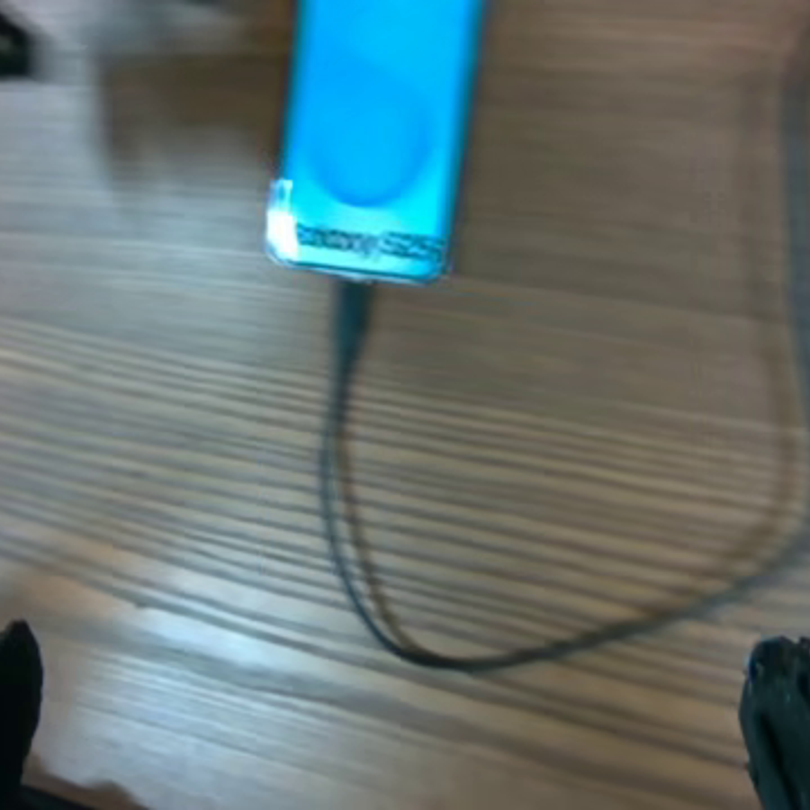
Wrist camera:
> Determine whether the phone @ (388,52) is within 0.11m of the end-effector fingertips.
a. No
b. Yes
a
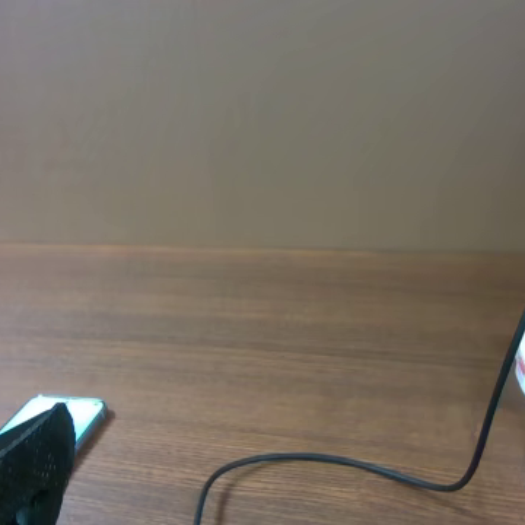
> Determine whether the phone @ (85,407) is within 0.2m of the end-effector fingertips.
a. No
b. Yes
a
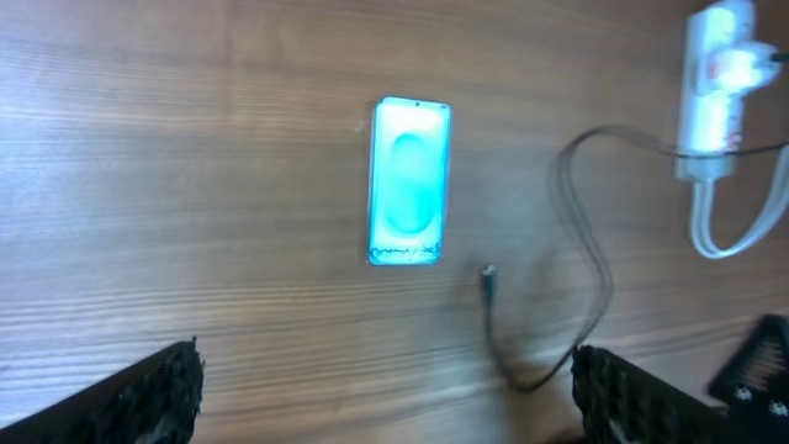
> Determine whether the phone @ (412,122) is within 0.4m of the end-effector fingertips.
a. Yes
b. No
a
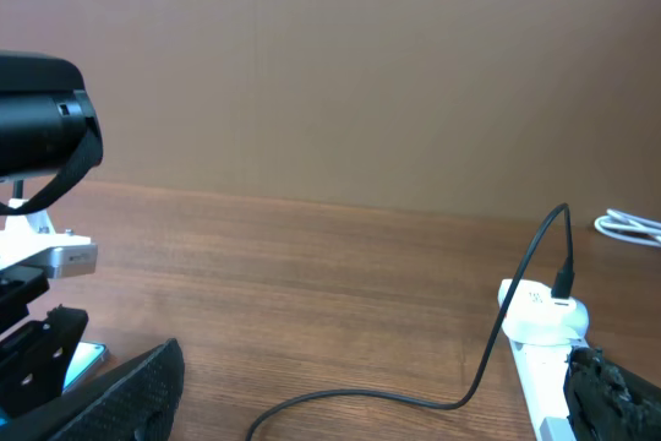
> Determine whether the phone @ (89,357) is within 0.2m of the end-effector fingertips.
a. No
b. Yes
a
